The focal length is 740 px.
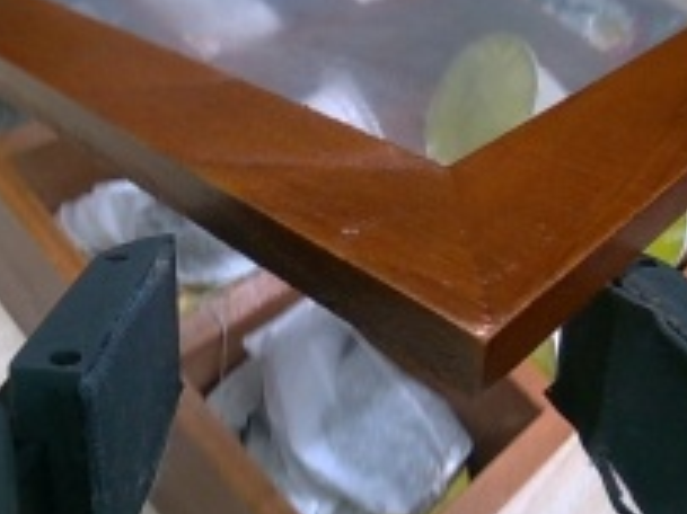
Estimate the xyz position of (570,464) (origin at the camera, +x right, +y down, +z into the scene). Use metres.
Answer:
(0.064, 0.059, 0.210)

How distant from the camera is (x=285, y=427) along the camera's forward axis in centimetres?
15.3

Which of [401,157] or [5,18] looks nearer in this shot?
[401,157]

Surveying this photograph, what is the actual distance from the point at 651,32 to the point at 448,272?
0.383ft

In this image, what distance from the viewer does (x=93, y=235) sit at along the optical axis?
0.565ft

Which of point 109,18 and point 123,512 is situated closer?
point 123,512

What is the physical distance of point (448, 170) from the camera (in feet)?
0.300

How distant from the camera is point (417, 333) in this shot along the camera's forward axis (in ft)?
0.242

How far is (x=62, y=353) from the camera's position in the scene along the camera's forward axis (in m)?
0.072

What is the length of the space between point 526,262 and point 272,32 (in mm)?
116

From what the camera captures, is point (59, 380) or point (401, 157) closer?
point (59, 380)

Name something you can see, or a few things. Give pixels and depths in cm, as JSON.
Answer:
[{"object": "tea bags", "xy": [340, 427], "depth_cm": 15.9}]

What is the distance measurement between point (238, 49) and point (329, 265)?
102 millimetres

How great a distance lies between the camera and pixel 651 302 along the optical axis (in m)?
0.083

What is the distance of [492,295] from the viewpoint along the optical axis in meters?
0.072

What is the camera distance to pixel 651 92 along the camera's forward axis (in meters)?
0.111

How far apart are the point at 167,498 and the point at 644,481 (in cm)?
11.0

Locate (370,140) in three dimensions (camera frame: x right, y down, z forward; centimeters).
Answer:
(0.3, -1.5, 9.8)
